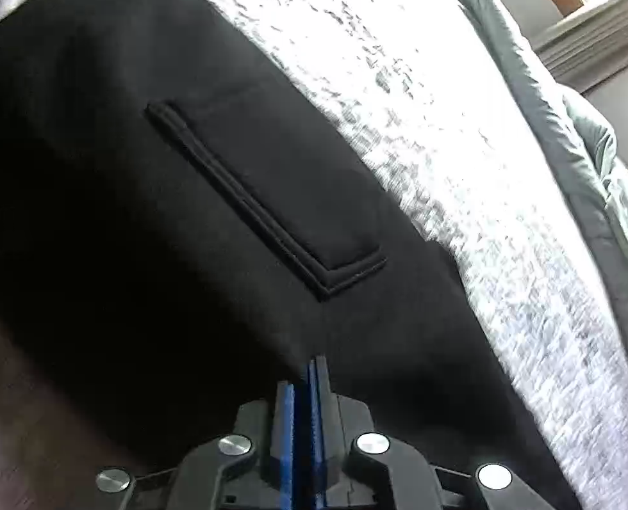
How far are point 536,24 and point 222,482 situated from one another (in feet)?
7.248

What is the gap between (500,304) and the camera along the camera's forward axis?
412 millimetres

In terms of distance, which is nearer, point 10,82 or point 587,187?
point 10,82

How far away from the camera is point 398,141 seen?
1.259 ft

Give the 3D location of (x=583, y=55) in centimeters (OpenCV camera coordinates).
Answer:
(133.1, -98.8, 141.9)

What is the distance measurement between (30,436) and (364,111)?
0.369 meters

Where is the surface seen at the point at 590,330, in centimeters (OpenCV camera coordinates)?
(58.1, 15.2, 66.7)

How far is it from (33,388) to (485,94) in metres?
0.916

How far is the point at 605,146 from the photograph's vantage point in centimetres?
103.3

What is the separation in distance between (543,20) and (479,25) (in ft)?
2.712

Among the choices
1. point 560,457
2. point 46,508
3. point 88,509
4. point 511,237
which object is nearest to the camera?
point 88,509

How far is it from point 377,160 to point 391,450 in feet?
0.982

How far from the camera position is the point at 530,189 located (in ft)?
2.357

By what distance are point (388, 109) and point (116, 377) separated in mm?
367

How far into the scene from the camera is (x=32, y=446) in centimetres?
12.0

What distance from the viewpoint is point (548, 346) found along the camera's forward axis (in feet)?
1.524

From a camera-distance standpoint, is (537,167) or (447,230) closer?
(447,230)

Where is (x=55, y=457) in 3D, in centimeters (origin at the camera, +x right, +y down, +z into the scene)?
(-10.9, 8.5, 12.4)

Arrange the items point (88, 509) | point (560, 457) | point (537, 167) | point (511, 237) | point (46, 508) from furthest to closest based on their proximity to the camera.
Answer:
point (537, 167)
point (511, 237)
point (560, 457)
point (46, 508)
point (88, 509)

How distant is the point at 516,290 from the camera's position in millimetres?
456

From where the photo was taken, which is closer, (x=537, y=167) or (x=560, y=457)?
(x=560, y=457)

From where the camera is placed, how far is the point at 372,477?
7.1 centimetres

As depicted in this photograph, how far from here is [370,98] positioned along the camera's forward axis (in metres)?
0.388
